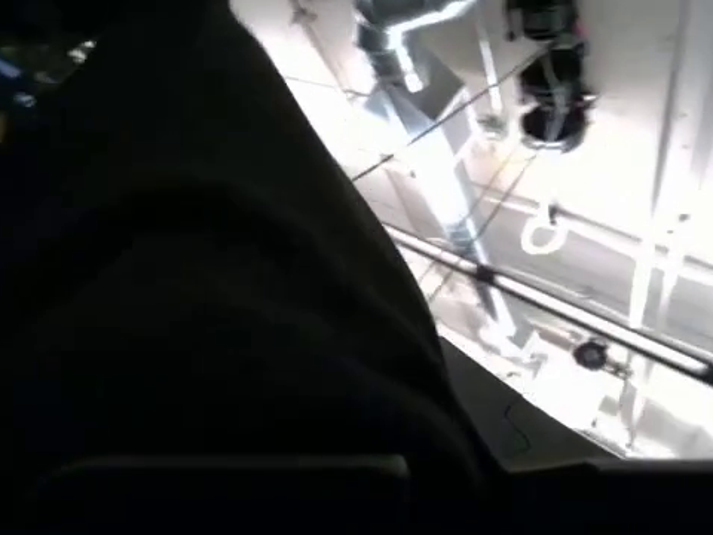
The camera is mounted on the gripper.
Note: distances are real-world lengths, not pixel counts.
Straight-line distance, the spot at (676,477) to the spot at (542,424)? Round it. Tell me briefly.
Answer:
3 cm or so.
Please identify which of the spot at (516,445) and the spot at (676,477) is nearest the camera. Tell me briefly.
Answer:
It's the spot at (676,477).
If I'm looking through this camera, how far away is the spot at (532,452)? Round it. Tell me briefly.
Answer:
Close to 6 cm.
